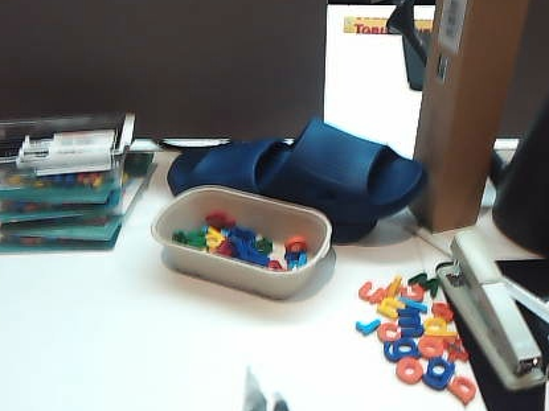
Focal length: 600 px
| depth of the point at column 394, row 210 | 647 millimetres. |
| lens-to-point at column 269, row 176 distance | 692 millimetres. |
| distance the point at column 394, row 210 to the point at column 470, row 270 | 111 millimetres. |
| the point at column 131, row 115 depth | 768 millimetres. |
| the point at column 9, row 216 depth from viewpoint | 707 millimetres. |
